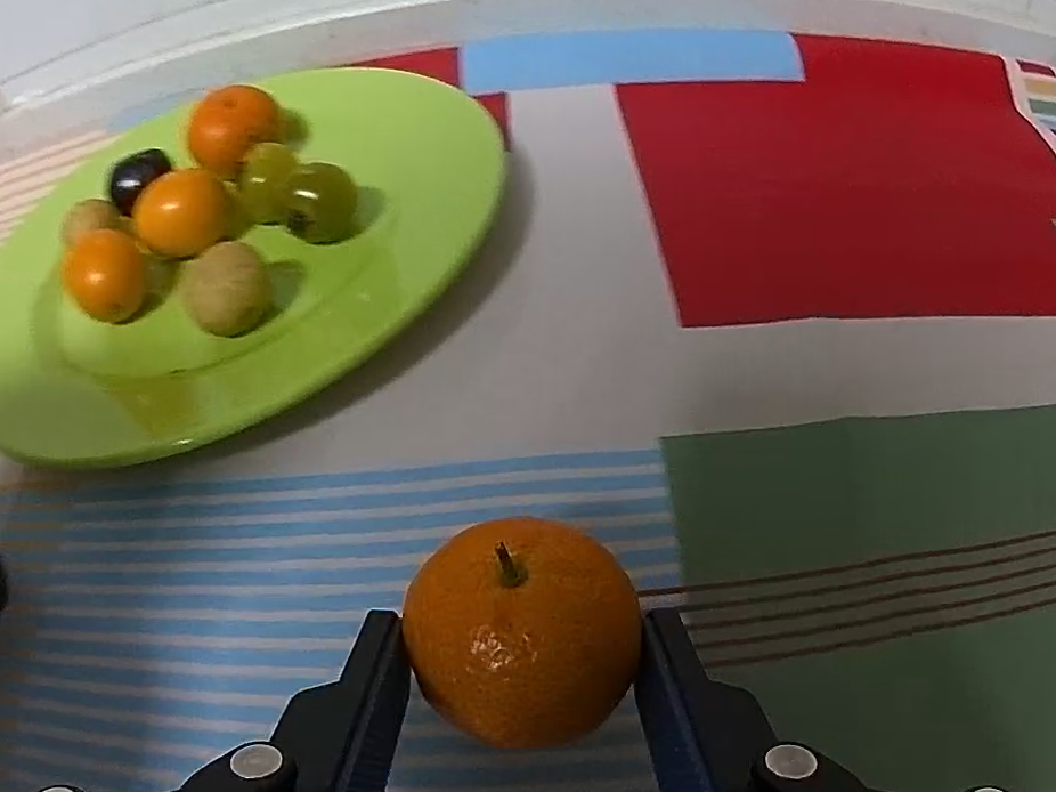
The orange — how wide is it in reality?
(A) 38 mm
(B) 18 mm
(C) 8 mm
(A)
